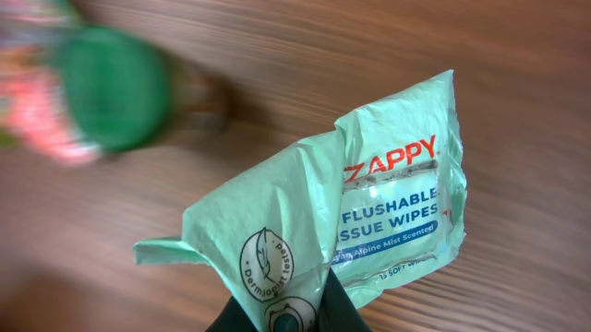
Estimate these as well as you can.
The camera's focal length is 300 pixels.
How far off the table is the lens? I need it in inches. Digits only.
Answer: 8.6
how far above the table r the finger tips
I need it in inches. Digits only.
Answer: 5.1
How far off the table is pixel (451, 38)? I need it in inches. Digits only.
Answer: 0.0
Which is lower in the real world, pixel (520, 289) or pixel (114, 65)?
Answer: pixel (520, 289)
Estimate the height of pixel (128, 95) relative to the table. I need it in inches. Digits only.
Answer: 3.3
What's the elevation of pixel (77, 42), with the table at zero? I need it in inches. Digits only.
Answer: 3.3
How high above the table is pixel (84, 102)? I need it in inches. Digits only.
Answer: 3.3
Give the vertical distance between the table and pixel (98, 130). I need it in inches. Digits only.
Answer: 3.3
